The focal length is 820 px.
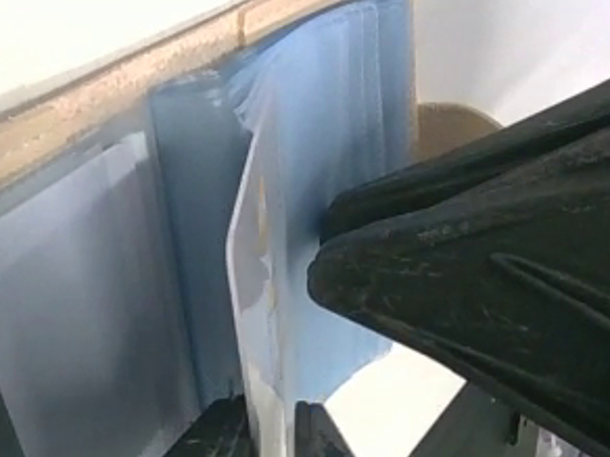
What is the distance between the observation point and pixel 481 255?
0.486 ft

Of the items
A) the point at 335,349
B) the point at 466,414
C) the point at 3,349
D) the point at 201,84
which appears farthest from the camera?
the point at 466,414

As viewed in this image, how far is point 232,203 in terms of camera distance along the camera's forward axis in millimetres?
137

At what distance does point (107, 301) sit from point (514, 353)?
7.6 centimetres

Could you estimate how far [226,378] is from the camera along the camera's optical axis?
0.507 ft

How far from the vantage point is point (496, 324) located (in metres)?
0.153

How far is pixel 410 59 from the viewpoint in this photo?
7.47 inches

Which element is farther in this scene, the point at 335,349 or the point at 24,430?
the point at 335,349

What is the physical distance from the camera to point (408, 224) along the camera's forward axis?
15.1cm

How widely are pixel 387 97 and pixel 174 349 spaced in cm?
7.6

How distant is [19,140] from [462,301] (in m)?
0.083

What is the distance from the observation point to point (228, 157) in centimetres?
13.5

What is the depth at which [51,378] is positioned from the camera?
123 millimetres

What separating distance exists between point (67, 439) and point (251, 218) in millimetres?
47

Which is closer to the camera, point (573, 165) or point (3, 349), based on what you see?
point (3, 349)

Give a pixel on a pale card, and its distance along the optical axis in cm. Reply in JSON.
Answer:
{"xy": [251, 263], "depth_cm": 13.7}

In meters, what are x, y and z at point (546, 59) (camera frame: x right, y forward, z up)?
(0.081, 0.281, 0.056)

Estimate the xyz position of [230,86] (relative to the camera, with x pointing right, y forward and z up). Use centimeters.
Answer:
(-1.2, 13.8, 2.3)
